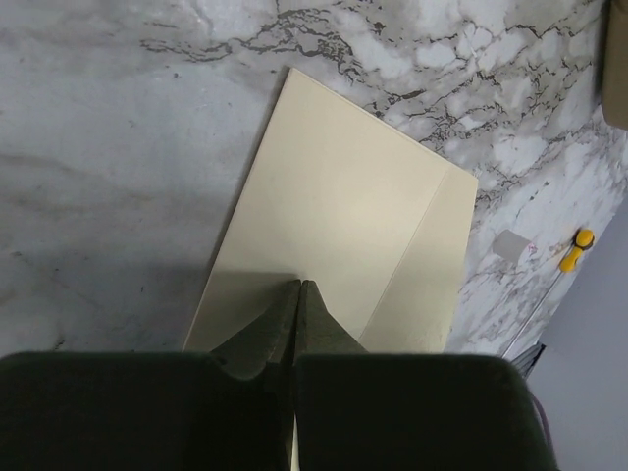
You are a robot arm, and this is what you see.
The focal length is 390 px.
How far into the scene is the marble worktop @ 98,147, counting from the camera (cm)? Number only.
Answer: 8.6
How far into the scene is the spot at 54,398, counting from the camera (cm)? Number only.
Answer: 3.2
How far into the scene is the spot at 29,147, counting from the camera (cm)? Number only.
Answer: 7.8
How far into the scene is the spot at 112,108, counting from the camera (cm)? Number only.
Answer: 8.4
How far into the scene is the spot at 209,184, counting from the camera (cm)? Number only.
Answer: 10.8
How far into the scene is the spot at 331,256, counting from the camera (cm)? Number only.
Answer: 15.3
